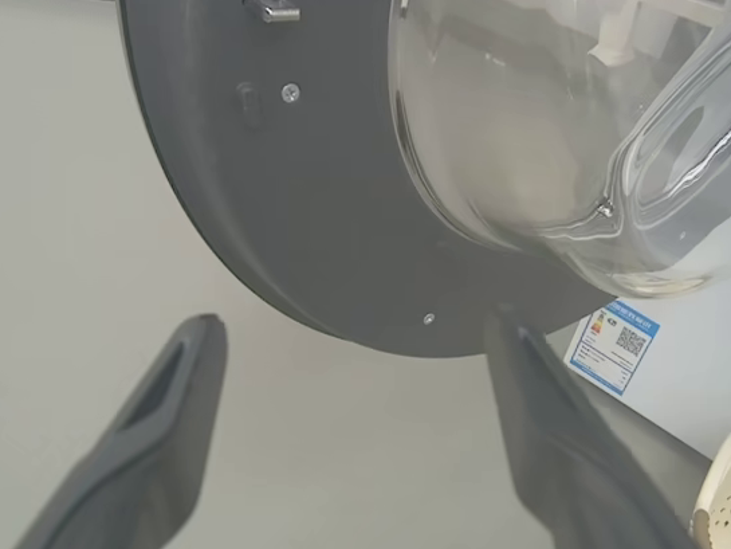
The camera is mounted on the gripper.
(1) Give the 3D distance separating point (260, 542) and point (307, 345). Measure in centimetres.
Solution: Roughly 22.1 cm.
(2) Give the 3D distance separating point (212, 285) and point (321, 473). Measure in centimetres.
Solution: Roughly 26.3 cm.
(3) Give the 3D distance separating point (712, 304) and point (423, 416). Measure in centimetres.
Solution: Roughly 29.2 cm.
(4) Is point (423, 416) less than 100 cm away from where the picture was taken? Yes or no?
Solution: Yes
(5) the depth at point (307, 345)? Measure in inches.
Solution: 28.8 in, roughly.
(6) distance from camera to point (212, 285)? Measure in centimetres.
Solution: Approximately 76.9 cm.
